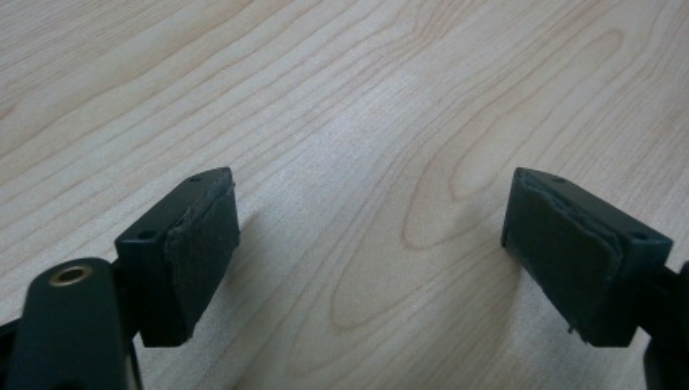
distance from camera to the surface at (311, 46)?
~135 millimetres.

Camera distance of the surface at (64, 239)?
~101 millimetres.

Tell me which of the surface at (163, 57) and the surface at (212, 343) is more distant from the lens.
The surface at (163, 57).

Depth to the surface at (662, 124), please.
~121 millimetres.

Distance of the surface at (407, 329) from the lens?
~92 millimetres.

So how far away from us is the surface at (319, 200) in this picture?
~108 millimetres.

